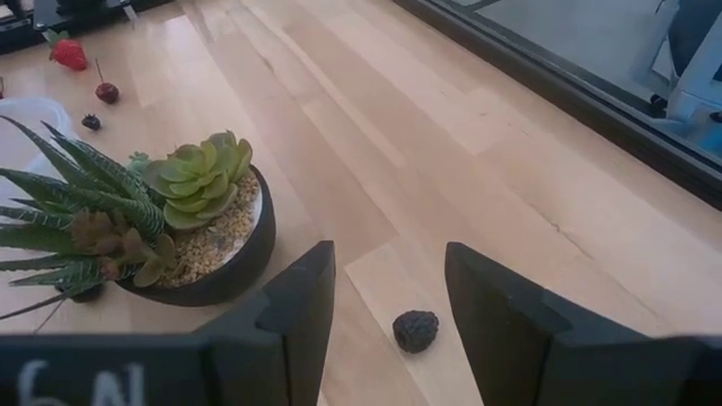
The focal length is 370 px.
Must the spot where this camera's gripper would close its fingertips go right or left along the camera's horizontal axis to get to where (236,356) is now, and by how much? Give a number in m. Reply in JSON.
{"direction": "left", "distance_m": 0.023}

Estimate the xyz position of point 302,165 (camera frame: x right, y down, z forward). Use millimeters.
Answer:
(-49, -33, 315)

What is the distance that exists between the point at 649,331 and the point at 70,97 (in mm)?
576

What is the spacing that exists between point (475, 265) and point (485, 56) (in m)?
0.356

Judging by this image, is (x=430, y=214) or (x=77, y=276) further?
(x=430, y=214)

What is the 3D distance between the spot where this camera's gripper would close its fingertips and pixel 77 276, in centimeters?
15.1

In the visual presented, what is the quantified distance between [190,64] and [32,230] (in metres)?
0.313

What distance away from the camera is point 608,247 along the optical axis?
0.244 metres

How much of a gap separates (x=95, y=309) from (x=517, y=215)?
0.306 meters

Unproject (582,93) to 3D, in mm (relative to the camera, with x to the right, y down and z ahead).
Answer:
(195, -97, 316)

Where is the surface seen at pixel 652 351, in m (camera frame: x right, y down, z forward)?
(0.033, 0.017, 0.041)

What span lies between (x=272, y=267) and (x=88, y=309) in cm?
13.0

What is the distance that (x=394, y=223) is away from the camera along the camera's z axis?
27.1 cm

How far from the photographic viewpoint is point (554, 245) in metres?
0.248

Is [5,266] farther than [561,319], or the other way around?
[5,266]

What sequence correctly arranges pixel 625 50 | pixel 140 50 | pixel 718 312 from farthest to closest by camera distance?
pixel 625 50 > pixel 140 50 > pixel 718 312

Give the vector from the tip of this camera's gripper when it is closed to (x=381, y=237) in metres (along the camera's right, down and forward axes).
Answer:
(0.005, 0.006, 0.155)

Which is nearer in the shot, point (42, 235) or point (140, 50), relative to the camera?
point (42, 235)

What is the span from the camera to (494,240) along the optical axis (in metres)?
0.255

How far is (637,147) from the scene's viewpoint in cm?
28.4

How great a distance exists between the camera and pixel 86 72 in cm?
44.4

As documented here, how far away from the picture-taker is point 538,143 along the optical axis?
1.006ft

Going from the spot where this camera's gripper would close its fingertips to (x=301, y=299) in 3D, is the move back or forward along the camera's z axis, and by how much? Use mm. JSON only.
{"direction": "back", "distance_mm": 43}

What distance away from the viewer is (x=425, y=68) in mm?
385

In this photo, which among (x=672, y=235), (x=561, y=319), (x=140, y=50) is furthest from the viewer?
(x=140, y=50)

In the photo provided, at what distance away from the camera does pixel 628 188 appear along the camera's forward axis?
271 mm

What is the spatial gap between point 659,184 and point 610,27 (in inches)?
94.64
